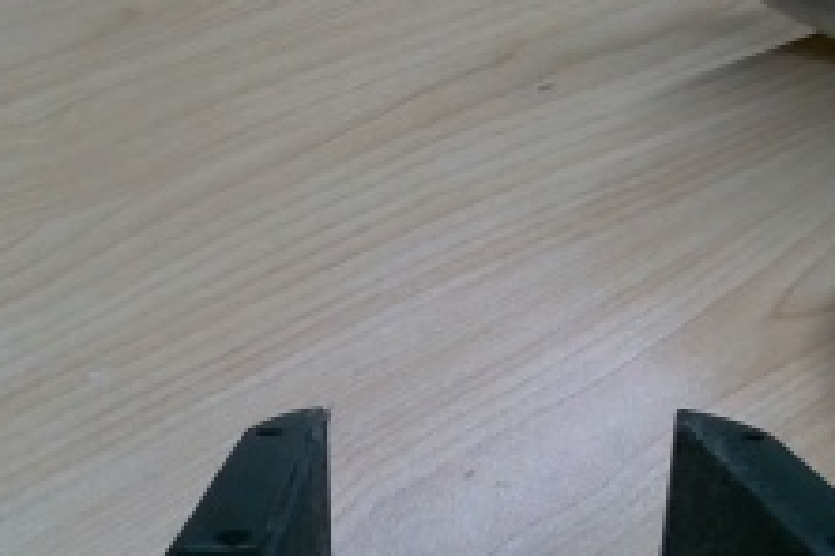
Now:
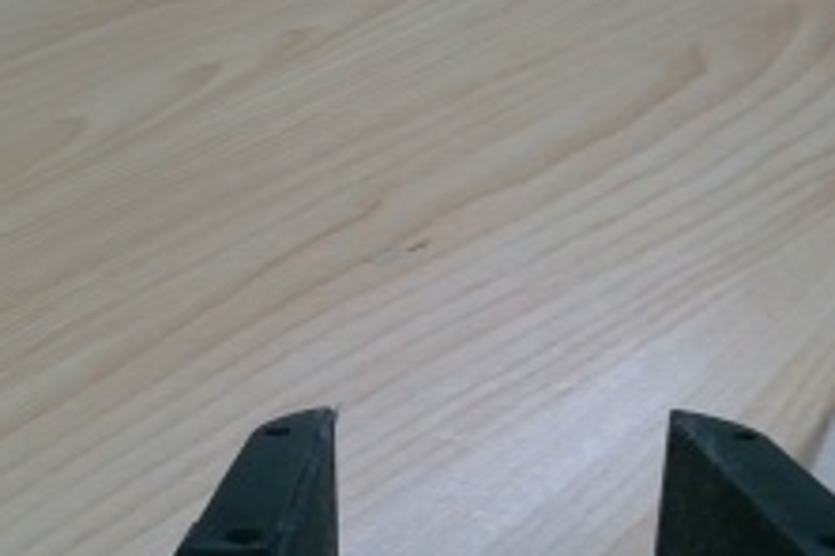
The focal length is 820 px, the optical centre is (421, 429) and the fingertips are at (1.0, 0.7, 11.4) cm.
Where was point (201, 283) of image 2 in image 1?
[359, 103]
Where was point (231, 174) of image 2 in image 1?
[381, 26]
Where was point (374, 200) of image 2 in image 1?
[506, 53]
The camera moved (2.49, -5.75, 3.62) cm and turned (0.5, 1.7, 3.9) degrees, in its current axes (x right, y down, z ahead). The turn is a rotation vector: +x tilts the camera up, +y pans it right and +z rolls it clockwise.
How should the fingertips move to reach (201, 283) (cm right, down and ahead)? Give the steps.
Match in image 1: (359, 103)
Lens distortion: small
Without the rotation = (359, 103) rotated by (-0.5, -1.7, -3.9) degrees = (313, 116)
Disparity in y = 116 - 283 = -167 px
Pixels from centre = 116 - 429 = -313 px
Depth = (focal length × move down - pixels from centre × move ahead) / disparity = (820 × (-5.75) - (-313) × 3.62) / (-167) = (-4715 - (-1133.06)) / (-167) = -3581.94 / (-167) = 21.4 cm
Right of the camera = (x - centre x) × depth / focal length = (201 - 421) × 21.4 / 820 = -5.7 cm
Down from the camera = (y - centre y) × depth / focal length = (283 - 429) × 21.4 / 820 = -3.8 cm
Offset = (right, down, depth) - fingertips = (-5.7, -3.8, 21.4) - (1.0, 0.7, 11.4) = (-6.7, -4.5, 10.0) cm
Would the fingertips close on that exact spot? no
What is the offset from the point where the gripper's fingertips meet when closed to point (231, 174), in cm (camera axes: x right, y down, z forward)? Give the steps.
Match in image 1: (381, 26)
Lens distortion: small
Without the rotation = (381, 26) rotated by (-0.5, -1.7, -3.9) degrees = (330, 38)
Disparity in y = 38 - 174 = -136 px
Pixels from centre = 38 - 429 = -391 px
Depth = (focal length × move down - pixels from centre × move ahead) / disparity = (820 × (-5.75) - (-391) × 3.62) / (-136) = (-4715 - (-1415.42)) / (-136) = -3299.58 / (-136) = 24.3 cm
Right of the camera = (x - centre x) × depth / focal length = (231 - 421) × 24.3 / 820 = -5.6 cm
Down from the camera = (y - centre y) × depth / focal length = (174 - 429) × 24.3 / 820 = -7.6 cm
Offset = (right, down, depth) - fingertips = (-5.6, -7.6, 24.3) - (1.0, 0.7, 11.4) = (-6.6, -8.3, 12.9) cm
Would the fingertips close on that exact spot? no
